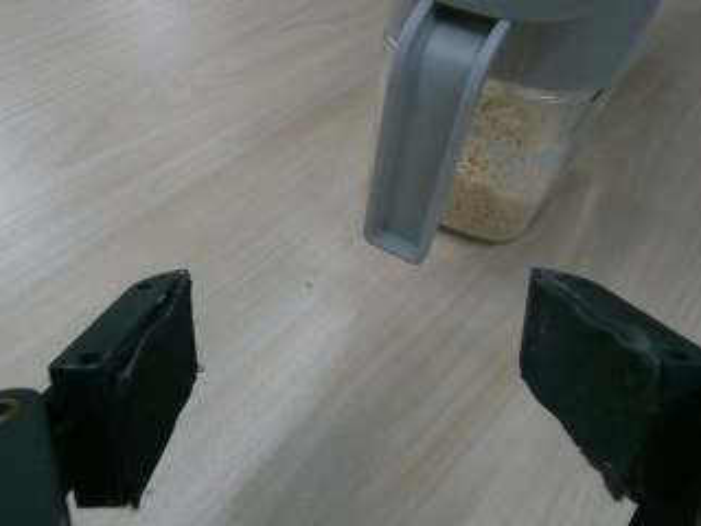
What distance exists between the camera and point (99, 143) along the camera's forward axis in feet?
0.70

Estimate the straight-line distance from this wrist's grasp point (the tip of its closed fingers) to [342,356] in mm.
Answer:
49

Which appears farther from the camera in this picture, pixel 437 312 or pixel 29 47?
pixel 29 47

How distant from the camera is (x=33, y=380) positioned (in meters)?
0.14

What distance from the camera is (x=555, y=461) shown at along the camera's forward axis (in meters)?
0.14

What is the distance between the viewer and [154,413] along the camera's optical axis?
0.07 meters

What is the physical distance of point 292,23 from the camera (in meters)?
0.29

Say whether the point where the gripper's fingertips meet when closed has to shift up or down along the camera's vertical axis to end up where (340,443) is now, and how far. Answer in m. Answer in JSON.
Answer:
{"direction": "down", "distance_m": 0.045}

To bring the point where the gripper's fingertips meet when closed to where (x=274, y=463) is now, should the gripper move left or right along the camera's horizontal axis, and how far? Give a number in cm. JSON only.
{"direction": "left", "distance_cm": 2.4}

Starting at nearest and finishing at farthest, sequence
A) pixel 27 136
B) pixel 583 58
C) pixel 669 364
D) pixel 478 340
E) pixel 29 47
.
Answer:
pixel 669 364 → pixel 583 58 → pixel 478 340 → pixel 27 136 → pixel 29 47

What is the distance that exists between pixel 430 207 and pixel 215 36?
0.21 meters

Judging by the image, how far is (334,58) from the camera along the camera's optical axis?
270mm

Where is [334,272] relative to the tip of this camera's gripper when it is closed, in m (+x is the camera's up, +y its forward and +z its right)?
(0.004, 0.063, -0.009)

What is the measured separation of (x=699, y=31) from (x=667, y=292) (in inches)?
9.07

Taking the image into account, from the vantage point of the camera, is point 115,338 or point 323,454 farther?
point 323,454

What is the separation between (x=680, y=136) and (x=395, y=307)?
181 mm

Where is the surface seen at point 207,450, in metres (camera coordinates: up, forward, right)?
(-0.054, 0.135, -0.042)

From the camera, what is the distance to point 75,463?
6.4 centimetres

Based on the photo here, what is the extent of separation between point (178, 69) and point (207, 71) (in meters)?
0.02

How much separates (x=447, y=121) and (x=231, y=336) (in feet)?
0.31

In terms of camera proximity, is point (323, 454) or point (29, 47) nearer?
point (323, 454)

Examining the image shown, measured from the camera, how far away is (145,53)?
26.1cm

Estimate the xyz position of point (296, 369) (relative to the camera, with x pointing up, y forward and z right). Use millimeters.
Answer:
(-34, 152, -17)

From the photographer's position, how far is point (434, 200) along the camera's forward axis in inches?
5.37

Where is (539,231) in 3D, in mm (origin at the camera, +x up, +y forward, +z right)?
(13, 197, 76)

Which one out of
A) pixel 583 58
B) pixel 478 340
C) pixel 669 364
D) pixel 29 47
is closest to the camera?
pixel 669 364

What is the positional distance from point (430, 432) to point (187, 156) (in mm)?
155
